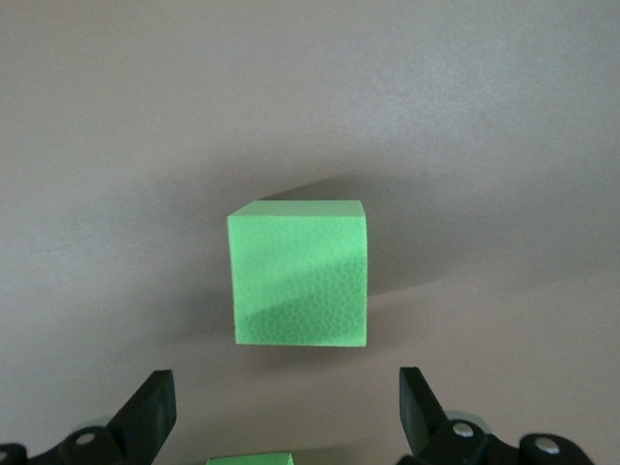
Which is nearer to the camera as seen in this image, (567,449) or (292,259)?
(567,449)

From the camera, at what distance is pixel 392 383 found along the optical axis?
23.9 centimetres

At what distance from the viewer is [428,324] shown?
9.00 inches

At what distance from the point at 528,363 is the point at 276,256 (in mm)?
174

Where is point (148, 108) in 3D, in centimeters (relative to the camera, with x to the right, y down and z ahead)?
(-9.1, -7.0, 21.5)

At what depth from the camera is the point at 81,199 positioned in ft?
0.76

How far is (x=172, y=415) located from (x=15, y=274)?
17.4cm

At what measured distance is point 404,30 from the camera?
195 millimetres

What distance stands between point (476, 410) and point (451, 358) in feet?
0.13

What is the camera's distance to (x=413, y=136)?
0.678 feet

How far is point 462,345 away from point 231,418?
15.8cm

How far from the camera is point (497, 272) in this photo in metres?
0.22

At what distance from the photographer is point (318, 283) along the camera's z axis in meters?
0.17

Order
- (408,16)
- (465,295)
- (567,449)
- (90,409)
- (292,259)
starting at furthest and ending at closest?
(90,409)
(465,295)
(408,16)
(292,259)
(567,449)

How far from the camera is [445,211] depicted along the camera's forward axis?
21.4cm

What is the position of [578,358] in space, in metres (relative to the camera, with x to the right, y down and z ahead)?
(0.160, 0.076, 0.225)

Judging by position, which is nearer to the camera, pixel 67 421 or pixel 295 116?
pixel 295 116

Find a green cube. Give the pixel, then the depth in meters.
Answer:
[299, 273], 0.167 meters
